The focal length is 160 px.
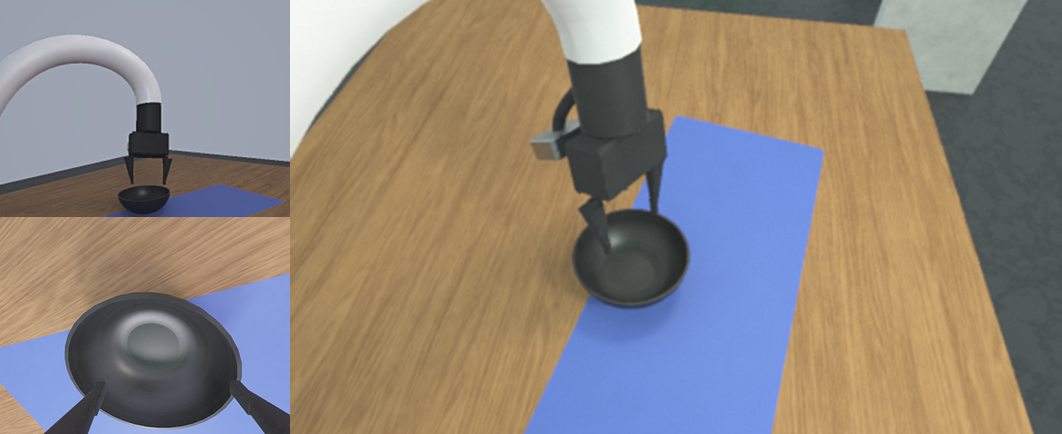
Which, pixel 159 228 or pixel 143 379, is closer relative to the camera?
pixel 159 228

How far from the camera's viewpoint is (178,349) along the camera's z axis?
0.529ft

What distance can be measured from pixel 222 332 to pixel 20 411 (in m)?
0.33

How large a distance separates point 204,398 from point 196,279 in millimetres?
105

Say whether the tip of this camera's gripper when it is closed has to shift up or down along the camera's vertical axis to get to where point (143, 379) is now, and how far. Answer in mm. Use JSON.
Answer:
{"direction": "down", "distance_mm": 20}

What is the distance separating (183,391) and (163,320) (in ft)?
0.25

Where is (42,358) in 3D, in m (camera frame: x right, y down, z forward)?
(-0.126, 0.041, 0.202)

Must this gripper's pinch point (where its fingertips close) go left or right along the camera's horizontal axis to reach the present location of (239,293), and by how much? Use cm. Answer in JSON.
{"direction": "right", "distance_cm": 6.1}

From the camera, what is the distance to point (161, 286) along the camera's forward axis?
0.14 metres

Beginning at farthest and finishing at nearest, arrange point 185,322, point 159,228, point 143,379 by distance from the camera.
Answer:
point 143,379, point 185,322, point 159,228

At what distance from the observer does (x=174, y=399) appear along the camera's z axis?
16.8 cm

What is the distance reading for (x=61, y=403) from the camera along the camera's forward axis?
24.0cm

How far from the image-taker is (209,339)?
0.13m

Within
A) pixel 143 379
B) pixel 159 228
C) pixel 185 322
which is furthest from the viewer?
pixel 143 379

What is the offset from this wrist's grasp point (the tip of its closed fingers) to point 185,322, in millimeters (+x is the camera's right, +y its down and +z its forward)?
(20, -42, 35)

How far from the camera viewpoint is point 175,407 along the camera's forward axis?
16.4cm

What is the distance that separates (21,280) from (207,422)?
0.27 metres

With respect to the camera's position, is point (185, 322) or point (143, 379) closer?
point (185, 322)

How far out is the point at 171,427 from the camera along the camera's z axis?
153mm

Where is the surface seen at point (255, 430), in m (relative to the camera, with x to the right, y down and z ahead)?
(0.138, 0.132, 0.206)

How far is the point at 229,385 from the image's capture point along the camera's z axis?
12.6 cm

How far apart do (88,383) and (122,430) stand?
0.14m

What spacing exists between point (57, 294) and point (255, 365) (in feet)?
0.67

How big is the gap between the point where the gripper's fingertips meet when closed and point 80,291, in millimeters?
113

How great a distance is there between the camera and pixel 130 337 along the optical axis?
0.16m

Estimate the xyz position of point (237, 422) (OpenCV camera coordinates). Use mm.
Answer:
(114, 119, 203)

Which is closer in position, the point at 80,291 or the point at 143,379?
the point at 80,291
